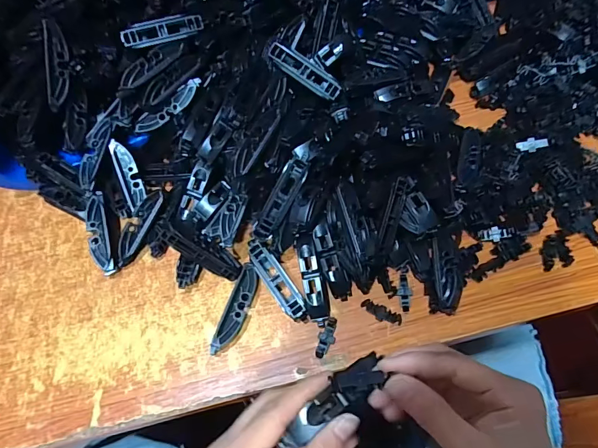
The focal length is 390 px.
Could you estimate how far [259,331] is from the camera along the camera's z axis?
1.096ft

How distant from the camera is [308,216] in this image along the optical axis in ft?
1.066

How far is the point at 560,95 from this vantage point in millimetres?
392

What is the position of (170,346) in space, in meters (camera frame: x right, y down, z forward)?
(-0.109, 0.104, 0.331)

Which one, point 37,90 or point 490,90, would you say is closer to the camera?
point 37,90

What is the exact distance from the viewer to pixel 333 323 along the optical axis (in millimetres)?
331

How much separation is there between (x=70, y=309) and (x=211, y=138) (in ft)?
0.651

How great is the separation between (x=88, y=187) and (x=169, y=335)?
16.3 cm

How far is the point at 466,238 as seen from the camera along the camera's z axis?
1.216ft

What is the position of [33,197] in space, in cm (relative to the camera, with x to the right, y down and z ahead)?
(-27.6, -2.8, 40.5)

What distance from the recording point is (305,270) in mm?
333

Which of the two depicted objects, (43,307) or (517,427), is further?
(43,307)

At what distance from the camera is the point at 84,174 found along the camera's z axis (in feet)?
1.224

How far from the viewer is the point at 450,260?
1.104 feet

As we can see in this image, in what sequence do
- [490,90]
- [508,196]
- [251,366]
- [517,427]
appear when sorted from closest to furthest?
[517,427] → [251,366] → [508,196] → [490,90]

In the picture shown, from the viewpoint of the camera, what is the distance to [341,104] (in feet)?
1.141

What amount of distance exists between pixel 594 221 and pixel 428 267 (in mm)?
175

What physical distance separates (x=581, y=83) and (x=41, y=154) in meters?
0.554

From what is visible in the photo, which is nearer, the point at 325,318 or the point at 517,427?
the point at 517,427

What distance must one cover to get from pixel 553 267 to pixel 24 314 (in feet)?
1.558

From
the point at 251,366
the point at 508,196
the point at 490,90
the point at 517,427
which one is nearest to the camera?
the point at 517,427

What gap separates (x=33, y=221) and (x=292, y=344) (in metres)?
0.288

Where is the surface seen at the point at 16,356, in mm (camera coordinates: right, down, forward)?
(-240, 113, 330)
